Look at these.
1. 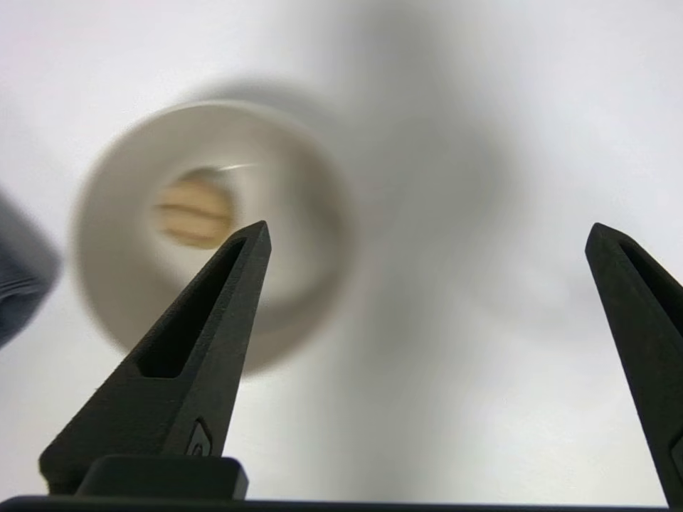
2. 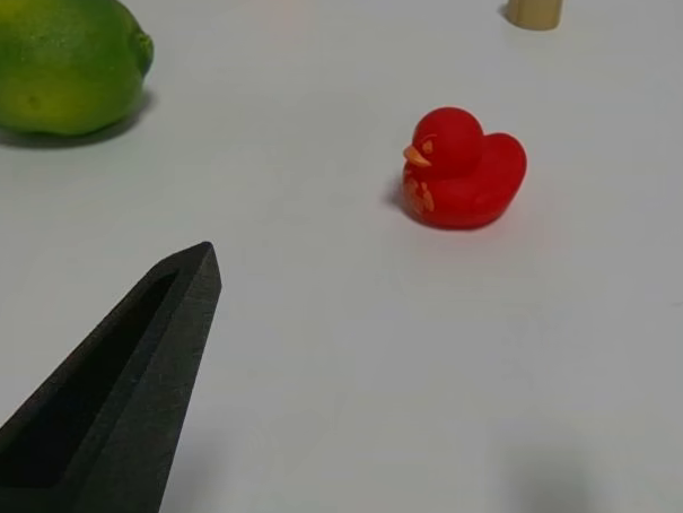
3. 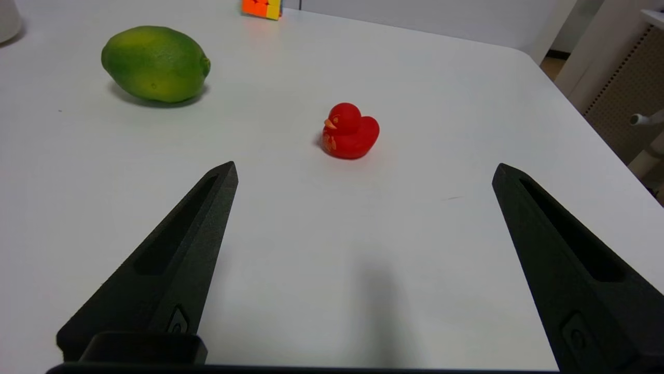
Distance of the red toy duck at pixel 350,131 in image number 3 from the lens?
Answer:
27.6 centimetres
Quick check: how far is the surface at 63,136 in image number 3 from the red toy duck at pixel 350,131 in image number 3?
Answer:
22.1 centimetres
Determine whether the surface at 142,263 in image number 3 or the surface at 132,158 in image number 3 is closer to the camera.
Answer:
The surface at 142,263 in image number 3
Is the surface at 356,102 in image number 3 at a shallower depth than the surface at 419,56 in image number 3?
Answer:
Yes
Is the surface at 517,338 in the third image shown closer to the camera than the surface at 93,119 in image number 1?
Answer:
Yes
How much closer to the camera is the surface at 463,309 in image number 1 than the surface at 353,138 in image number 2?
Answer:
9.1 centimetres
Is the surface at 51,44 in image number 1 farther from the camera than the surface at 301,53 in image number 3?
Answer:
No
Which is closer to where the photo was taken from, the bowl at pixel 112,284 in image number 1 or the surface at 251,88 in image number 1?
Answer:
The bowl at pixel 112,284 in image number 1
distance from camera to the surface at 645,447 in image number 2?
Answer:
20.4 centimetres
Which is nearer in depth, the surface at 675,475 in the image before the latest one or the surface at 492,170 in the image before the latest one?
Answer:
The surface at 675,475 in the image before the latest one
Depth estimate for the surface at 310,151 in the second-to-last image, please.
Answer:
33.1 centimetres
